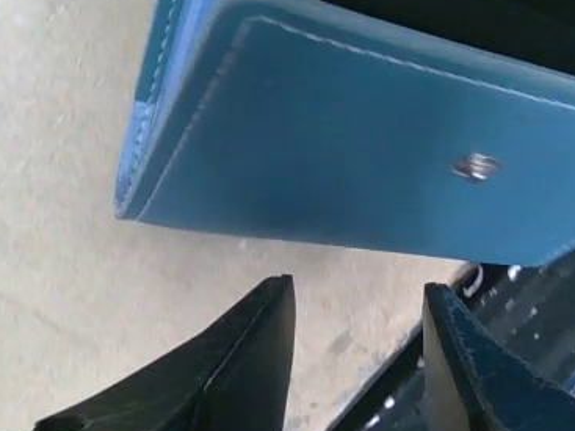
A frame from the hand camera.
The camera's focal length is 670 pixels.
From the camera's point of view, which is nearer: the spot at pixel column 191, row 237 or the spot at pixel column 539, row 173? spot at pixel column 539, row 173
Tell me which of the spot at pixel column 436, row 41 and the spot at pixel column 127, row 344 sits nearer to the lens. spot at pixel column 436, row 41
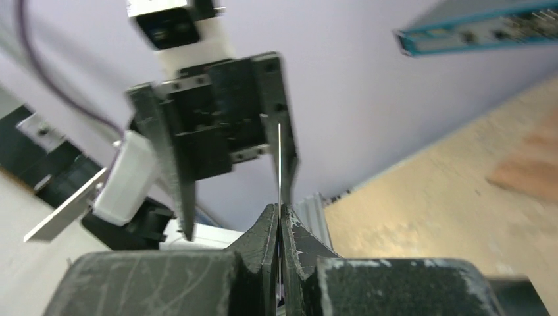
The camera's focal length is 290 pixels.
From the camera's point of view, which is nearer: the spot at pixel column 403, row 106 or the spot at pixel column 29, row 202? spot at pixel column 403, row 106
Tell me which of the spot at pixel column 498, row 170 and the spot at pixel column 437, row 176 sits nearer to the lens. spot at pixel column 498, row 170
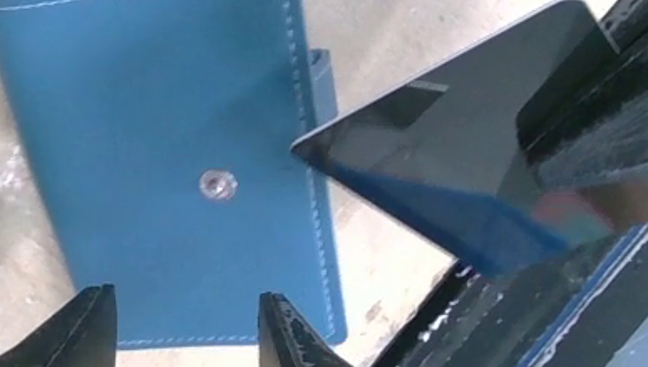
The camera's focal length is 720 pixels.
From the camera's point of view, which is nearer: the spot at pixel column 613, row 133 or the spot at pixel column 578, row 362? spot at pixel column 613, row 133
Tell me which of the spot at pixel column 498, row 71 and the spot at pixel column 188, row 17 sits nearer to the lens. spot at pixel column 498, row 71
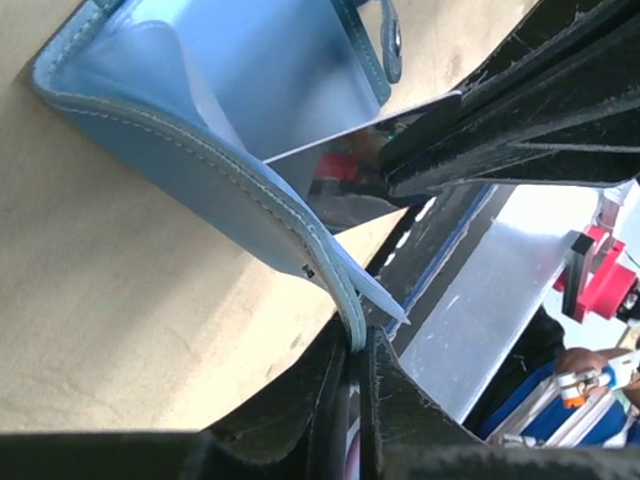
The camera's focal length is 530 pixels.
From the camera's point of view, which is nearer: the spot at pixel column 297, row 346 or the spot at pixel column 186, row 330? spot at pixel column 186, row 330
Tell me which of the spot at pixel column 512, row 193 and the spot at pixel column 20, row 275 sits nearer to the lens. spot at pixel column 20, row 275
